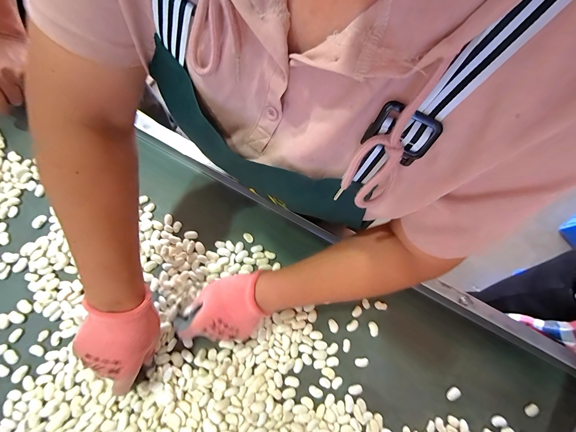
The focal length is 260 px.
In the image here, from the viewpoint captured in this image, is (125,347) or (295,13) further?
(125,347)

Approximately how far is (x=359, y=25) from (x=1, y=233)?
572 millimetres

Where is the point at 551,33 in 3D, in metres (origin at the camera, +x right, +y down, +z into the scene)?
(0.124, -0.086, 0.123)

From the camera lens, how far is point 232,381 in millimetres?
385

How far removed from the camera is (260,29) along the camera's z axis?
158mm

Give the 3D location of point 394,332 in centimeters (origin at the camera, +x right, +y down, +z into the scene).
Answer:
(17.7, 19.3, 43.6)

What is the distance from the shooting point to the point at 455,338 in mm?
444

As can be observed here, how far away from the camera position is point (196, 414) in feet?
1.19

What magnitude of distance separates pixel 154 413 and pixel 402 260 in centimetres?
38.5

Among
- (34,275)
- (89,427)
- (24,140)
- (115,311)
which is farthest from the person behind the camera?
(24,140)

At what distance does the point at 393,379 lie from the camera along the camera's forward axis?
1.377 feet

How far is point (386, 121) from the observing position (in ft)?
0.58

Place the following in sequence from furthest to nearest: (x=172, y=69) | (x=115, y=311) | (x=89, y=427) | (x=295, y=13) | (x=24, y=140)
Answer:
1. (x=24, y=140)
2. (x=89, y=427)
3. (x=115, y=311)
4. (x=172, y=69)
5. (x=295, y=13)

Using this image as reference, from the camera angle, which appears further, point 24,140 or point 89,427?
point 24,140

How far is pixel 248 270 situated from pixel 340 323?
0.574 ft

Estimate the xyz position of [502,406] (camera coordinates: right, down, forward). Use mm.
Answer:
(346, 306, 423)

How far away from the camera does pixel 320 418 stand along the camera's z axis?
1.277ft

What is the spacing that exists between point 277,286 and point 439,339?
314 millimetres

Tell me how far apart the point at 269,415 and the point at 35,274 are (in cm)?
40.8

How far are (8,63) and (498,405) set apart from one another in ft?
3.13

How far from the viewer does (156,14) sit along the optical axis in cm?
19.2

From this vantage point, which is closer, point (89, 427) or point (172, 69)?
point (172, 69)

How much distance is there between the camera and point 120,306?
29.6 centimetres
